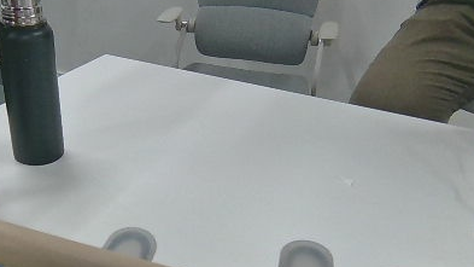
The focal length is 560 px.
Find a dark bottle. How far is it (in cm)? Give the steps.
Position in the image: (23, 36)
Opposite edges: (3, 79), (55, 71)
Size in pixels = √((55 - 3)² + (79 - 71)²) = 53 px
Physical size ≈ 6.7 cm
Depth = focal length × physical size / size in pixels = 560 × 6.7 / 53 = 70.8 cm
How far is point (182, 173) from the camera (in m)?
0.767
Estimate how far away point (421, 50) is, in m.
1.053
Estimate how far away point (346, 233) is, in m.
0.662
